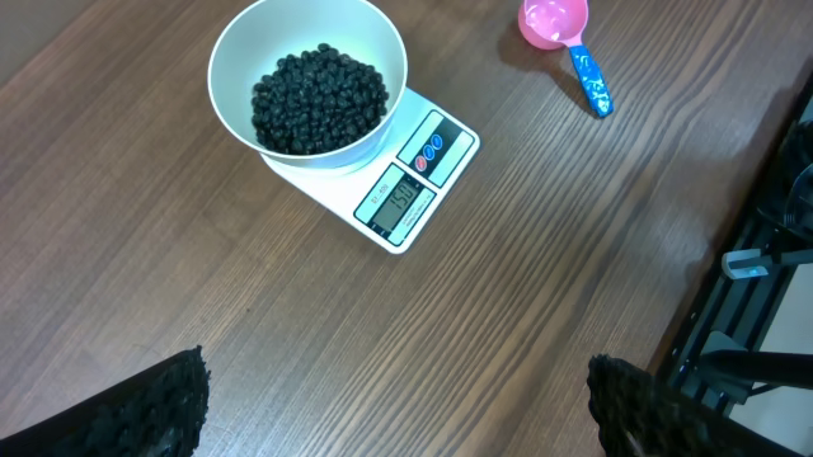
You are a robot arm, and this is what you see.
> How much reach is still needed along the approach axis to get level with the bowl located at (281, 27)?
14.2 inches
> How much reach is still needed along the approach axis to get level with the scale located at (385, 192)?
12.1 inches
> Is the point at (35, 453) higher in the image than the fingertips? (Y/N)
N
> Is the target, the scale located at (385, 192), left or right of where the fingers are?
left
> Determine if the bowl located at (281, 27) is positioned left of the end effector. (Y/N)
Y
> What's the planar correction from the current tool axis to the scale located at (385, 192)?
0.9 inches to the left and 2.9 inches down
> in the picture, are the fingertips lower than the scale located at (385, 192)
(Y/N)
Y
